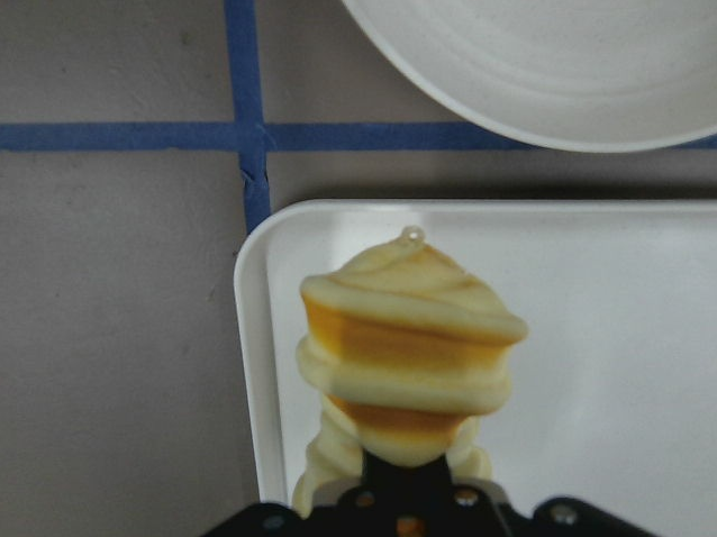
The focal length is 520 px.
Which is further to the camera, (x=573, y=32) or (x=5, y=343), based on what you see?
(x=5, y=343)

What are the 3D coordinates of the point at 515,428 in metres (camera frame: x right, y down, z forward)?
(0.074, 0.075, 0.245)

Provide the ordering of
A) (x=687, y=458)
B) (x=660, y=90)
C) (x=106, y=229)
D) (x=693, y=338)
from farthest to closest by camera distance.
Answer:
(x=687, y=458)
(x=693, y=338)
(x=106, y=229)
(x=660, y=90)

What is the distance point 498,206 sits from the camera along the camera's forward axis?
0.19 metres

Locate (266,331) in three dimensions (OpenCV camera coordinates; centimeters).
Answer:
(-3.8, 2.7, 21.9)

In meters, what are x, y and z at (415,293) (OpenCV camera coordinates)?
(0.013, 0.006, 0.124)

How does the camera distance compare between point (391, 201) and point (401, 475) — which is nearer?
point (401, 475)

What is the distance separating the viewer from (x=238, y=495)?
26.6 cm

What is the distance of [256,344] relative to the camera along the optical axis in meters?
0.22

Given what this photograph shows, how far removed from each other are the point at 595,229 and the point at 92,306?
0.673ft

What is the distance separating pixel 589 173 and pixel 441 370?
11.4 cm

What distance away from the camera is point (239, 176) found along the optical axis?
0.19 metres

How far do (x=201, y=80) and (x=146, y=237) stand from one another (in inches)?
2.56

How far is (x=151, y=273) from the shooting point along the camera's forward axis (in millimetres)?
211

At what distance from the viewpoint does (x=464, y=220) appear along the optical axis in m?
0.20

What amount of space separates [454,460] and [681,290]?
0.458 feet

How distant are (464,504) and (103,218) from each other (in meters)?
0.17

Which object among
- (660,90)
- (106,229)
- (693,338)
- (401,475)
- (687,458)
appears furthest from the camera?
(687,458)

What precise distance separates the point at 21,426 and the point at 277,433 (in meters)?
0.12

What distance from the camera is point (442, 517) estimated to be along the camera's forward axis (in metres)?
0.11

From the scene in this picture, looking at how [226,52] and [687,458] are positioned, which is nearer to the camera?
[226,52]

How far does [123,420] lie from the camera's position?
0.24 meters

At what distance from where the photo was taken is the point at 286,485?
0.26 m
